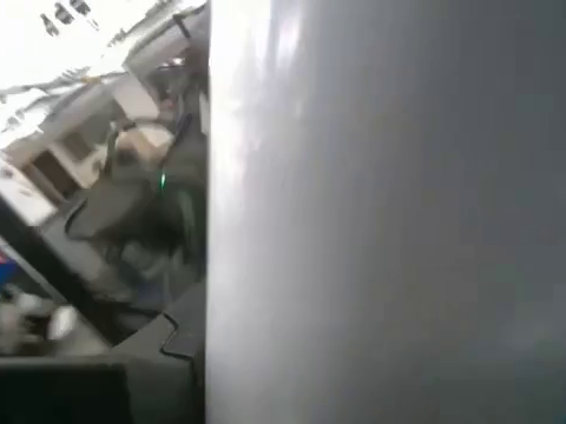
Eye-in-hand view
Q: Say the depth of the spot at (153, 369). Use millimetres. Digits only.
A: 41
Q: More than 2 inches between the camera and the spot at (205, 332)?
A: yes
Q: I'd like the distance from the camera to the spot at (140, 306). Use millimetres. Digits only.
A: 610
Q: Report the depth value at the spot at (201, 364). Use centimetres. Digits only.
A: 6.1
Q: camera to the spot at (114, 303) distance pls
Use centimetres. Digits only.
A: 59.2
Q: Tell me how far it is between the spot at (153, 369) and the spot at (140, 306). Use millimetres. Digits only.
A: 626
